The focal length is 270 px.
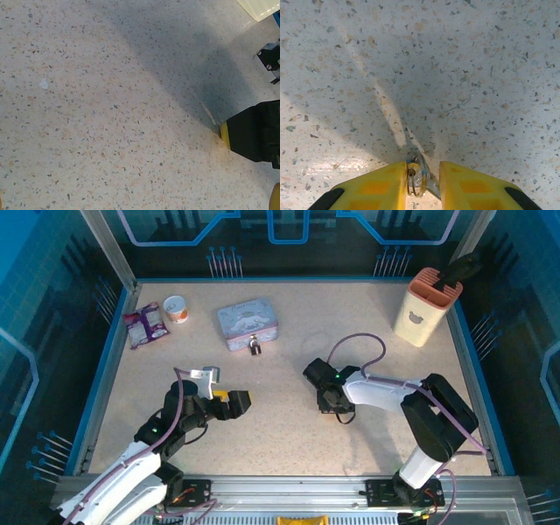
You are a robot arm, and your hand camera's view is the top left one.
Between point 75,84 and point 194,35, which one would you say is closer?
point 75,84

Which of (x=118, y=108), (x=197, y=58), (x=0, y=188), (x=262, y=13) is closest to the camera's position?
(x=0, y=188)

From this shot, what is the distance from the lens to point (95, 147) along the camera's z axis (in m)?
0.240

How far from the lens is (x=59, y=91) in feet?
0.780

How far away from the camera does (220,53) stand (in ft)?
1.470

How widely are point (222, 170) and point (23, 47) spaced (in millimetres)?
263

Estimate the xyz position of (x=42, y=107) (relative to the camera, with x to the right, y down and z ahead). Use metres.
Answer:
(-0.081, 0.002, 0.222)

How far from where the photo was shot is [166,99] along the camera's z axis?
32.2 centimetres

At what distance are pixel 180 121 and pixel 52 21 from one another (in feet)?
0.585

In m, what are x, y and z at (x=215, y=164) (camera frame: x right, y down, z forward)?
(0.090, 0.071, 0.332)

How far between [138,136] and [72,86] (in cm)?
8.2

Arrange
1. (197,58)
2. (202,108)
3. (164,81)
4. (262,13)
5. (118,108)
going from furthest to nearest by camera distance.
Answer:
(262,13) > (197,58) > (202,108) > (164,81) > (118,108)

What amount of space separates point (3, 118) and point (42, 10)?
11.9cm

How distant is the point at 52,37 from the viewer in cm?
25.5

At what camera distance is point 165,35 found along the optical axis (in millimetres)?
370

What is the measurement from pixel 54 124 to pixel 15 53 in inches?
2.73

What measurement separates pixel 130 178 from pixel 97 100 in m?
0.079

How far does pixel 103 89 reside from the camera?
0.269m

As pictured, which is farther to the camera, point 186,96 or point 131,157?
point 186,96

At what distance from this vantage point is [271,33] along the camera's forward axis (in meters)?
0.638

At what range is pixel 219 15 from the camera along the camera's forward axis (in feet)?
1.640

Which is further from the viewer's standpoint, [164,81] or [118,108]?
[164,81]

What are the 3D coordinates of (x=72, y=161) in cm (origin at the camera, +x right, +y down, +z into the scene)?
(-5.5, 4.6, 22.2)
